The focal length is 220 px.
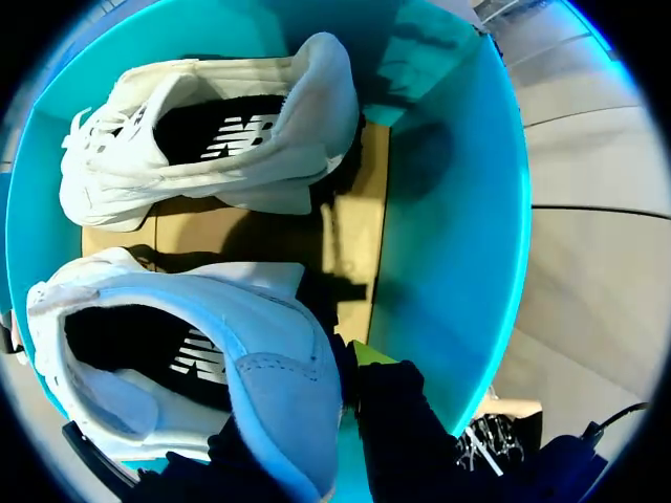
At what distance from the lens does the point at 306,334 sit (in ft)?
0.264

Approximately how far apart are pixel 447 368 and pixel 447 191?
0.302 ft

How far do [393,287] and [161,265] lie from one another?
0.677 feet

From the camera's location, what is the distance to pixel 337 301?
19.1 centimetres

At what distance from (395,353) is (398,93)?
7.48 inches

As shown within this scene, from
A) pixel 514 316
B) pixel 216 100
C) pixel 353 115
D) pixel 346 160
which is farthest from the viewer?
pixel 346 160

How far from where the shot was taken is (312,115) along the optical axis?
0.067 metres

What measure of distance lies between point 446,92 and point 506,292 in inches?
4.54

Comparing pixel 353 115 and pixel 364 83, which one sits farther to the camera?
pixel 364 83

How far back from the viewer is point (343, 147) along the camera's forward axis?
0.098m

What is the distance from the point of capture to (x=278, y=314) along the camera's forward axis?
83 mm

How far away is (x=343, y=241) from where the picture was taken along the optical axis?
0.186 m

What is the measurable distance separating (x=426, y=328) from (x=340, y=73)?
0.424 ft

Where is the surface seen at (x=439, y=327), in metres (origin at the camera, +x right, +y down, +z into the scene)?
(0.056, 0.037, 0.103)

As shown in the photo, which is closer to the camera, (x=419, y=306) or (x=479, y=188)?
(x=479, y=188)

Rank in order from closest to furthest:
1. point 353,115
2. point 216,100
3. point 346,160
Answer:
point 353,115 < point 216,100 < point 346,160

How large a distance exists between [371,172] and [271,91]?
0.108 m

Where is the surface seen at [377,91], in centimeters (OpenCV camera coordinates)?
(3.2, -12.0, 12.6)

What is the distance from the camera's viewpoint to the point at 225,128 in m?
0.120

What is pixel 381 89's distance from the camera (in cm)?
12.3

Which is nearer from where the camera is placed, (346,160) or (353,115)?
(353,115)

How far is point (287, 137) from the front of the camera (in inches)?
2.91

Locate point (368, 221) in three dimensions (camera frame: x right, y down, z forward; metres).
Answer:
(0.030, -0.030, 0.187)
